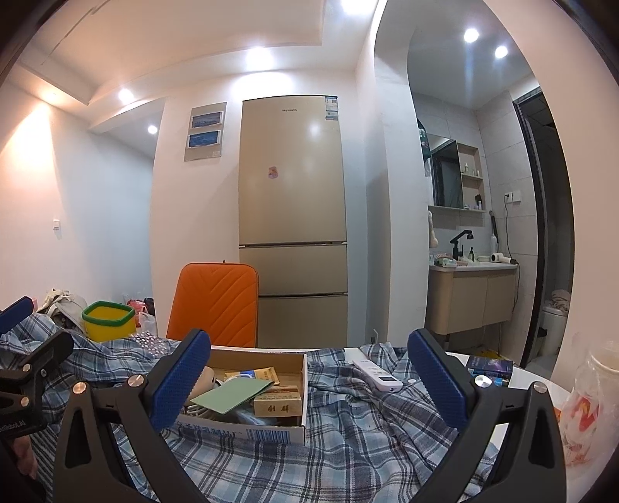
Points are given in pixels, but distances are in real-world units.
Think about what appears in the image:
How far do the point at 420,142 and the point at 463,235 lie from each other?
0.827m

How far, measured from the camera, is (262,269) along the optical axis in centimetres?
112.6

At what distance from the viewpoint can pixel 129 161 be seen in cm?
242.5

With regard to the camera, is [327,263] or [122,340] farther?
[327,263]

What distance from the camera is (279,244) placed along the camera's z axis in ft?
3.676

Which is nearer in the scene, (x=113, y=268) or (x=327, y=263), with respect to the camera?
(x=327, y=263)

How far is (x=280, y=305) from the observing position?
113.9 cm

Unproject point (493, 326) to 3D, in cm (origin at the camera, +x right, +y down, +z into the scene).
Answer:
(163.3, 58.3, 158.1)

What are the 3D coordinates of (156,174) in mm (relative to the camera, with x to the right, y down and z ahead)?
(-1263, -712, 1569)

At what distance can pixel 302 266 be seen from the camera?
1.129 meters

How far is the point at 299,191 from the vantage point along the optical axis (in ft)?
3.634

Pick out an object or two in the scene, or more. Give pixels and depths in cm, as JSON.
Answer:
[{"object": "cardboard box", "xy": [291, 370], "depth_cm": 39.1}, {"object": "white remote", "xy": [377, 373], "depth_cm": 33.8}]

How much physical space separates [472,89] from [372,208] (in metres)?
1.553

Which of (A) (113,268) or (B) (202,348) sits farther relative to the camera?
(A) (113,268)

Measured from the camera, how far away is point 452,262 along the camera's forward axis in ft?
3.931

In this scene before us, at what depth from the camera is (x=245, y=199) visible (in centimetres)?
110.3

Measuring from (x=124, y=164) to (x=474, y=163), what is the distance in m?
4.131

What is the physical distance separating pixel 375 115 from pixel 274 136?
0.683m
